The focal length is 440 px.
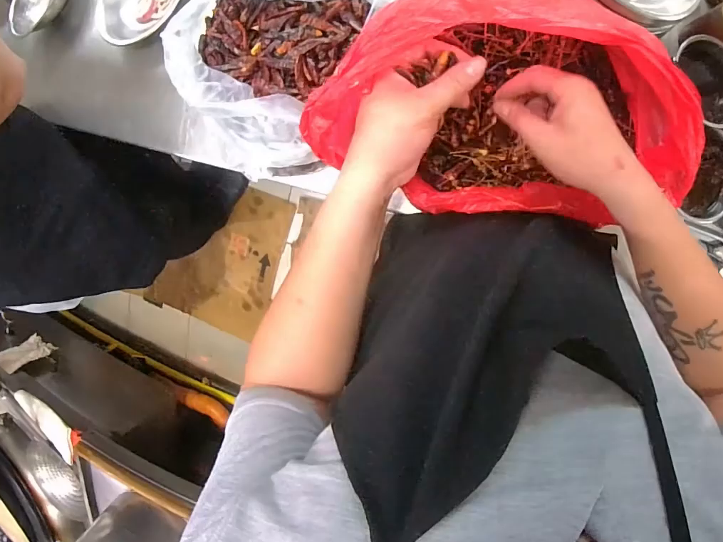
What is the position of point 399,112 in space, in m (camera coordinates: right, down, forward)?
(0.025, -0.116, 0.308)

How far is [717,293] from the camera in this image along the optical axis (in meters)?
0.263

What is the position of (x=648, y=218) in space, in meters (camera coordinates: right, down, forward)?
(0.217, -0.038, 0.281)

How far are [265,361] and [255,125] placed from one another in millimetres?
263

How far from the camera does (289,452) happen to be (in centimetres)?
27.8

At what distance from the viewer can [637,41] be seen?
256 millimetres

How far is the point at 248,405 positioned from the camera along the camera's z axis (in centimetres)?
34.1

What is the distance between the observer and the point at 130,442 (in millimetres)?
815

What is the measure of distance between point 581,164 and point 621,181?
0.034 meters

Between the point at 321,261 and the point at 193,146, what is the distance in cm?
32.5

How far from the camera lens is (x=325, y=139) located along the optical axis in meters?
0.352

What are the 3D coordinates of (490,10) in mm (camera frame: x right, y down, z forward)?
(94, -210, 296)

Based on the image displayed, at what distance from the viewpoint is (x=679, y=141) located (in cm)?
29.7

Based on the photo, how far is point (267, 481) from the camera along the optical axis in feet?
0.768

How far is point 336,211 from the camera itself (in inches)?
13.39

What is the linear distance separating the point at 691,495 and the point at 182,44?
61.0cm

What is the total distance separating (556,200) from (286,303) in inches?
9.92
